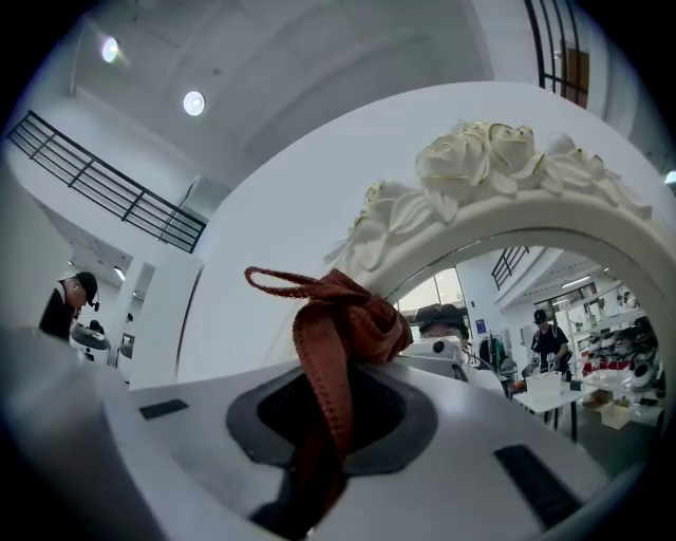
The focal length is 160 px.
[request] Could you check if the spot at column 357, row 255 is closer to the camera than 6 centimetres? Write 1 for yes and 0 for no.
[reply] 0
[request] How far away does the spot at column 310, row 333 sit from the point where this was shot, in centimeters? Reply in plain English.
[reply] Looks like 8 centimetres.
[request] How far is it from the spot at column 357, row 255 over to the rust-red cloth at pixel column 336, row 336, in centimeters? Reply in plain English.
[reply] The distance is about 6 centimetres.
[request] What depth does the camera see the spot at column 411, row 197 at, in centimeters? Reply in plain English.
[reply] It's 10 centimetres away.
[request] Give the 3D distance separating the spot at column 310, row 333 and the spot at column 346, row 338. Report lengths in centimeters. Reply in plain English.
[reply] Approximately 2 centimetres.
